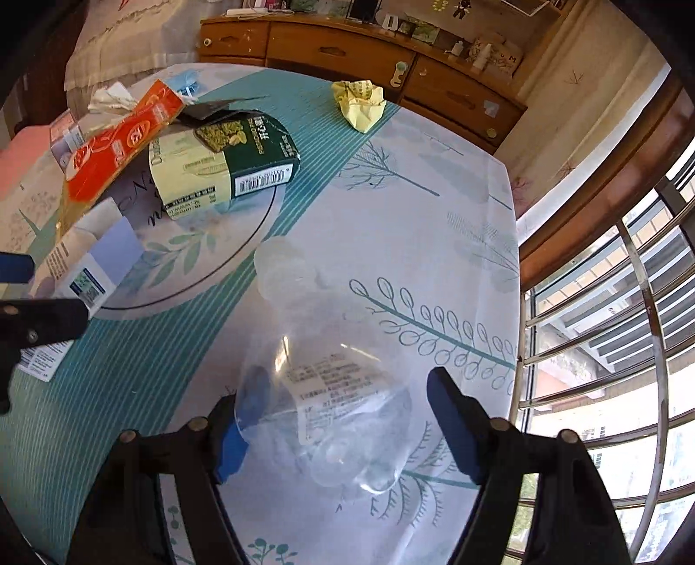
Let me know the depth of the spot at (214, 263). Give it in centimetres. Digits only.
14.1

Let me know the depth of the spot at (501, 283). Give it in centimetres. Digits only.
19.1

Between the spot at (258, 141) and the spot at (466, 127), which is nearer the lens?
spot at (258, 141)

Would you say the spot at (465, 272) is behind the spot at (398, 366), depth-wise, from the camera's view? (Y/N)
Y

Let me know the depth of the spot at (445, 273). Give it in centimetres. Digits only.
17.9

